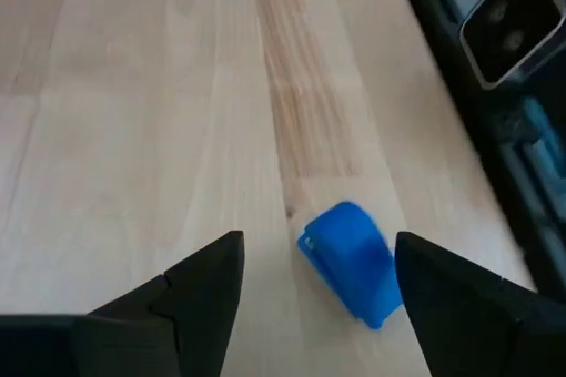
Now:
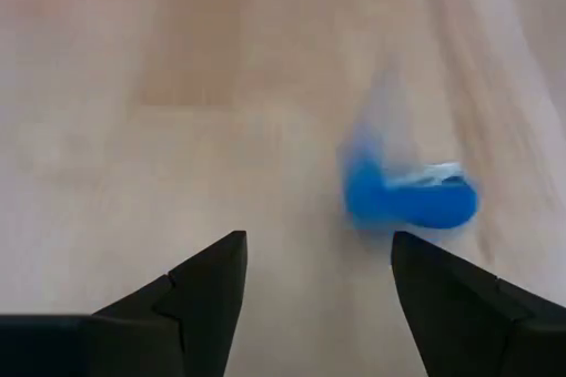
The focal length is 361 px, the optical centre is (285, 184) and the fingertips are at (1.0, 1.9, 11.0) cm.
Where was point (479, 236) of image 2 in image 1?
[287, 201]
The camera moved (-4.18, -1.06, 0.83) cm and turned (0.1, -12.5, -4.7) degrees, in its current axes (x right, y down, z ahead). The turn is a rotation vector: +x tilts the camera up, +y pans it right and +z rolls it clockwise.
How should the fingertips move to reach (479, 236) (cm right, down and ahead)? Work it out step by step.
In image 1: (287, 201)
Lens distortion: small
Corrected for the turn = (287, 201) rotated by (-0.1, 12.5, 4.7) degrees = (366, 205)
Shift in x = 366 − 479 = -113 px
Pixels from centre = 366 − 285 = 81 px
Depth = (focal length × move right − pixels from centre × move ahead) ÷ shift = (361 × (-4.18) − 81 × 0.83) ÷ (-113) = (-1508.98 − 67.23) ÷ (-113) = -1576.21 ÷ (-113) = 13.9 cm
Right of the camera = (x − centre x) × depth ÷ focal length = (479 − 285) × 13.9 ÷ 361 = 7.5 cm
Down from the camera = (y − centre y) × depth ÷ focal length = (236 − 184) × 13.9 ÷ 361 = 2.0 cm
From the fingertips = (right, down, depth) − fingertips = (7.5, 2.0, 13.9) − (1.0, 1.9, 11.0) = (6.5, 0.1, 2.9) cm
Between the fingers? no
